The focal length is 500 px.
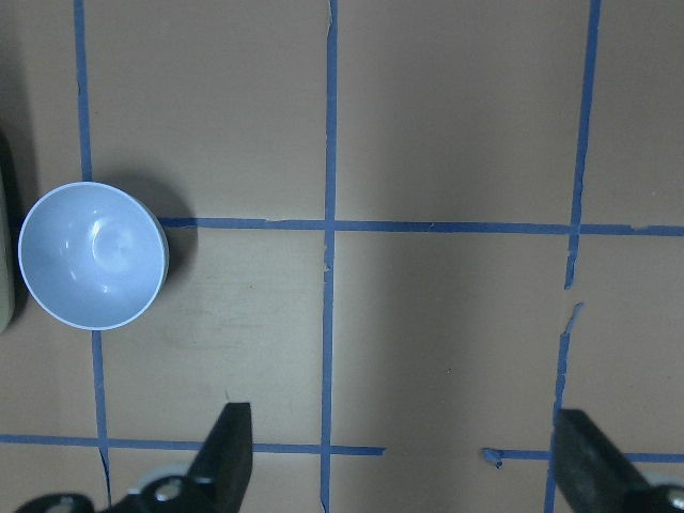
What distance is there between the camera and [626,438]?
0.531 meters

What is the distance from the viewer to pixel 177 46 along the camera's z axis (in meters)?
0.468

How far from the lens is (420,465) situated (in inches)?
21.43

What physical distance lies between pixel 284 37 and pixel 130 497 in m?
0.441

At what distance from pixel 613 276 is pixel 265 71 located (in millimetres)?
394

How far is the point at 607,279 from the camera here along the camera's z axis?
0.498m

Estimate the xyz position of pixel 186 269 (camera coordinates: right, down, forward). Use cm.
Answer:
(-16.9, 1.5, 51.4)

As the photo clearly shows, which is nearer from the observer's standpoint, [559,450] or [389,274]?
[559,450]

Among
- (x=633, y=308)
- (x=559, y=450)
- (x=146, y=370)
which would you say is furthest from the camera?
(x=146, y=370)

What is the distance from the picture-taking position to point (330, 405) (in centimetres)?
53.4

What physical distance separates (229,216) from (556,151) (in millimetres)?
324

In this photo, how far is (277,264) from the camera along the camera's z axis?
50.8 centimetres

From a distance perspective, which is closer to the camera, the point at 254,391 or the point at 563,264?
the point at 563,264

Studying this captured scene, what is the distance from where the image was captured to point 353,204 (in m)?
0.494

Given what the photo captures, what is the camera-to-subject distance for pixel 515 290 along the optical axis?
504 millimetres

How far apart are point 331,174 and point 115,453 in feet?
1.271

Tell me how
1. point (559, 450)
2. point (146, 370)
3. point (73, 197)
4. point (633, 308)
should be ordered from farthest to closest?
point (146, 370) → point (633, 308) → point (73, 197) → point (559, 450)

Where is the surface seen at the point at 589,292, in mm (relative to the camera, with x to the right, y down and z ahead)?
(239, 38, 501)

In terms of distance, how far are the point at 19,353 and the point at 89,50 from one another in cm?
32.6

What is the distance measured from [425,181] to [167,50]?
0.274 meters

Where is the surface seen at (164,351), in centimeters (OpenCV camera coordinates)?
(-19.8, 10.2, 53.1)

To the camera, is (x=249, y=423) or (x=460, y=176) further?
(x=460, y=176)

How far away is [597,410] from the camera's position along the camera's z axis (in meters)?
0.526
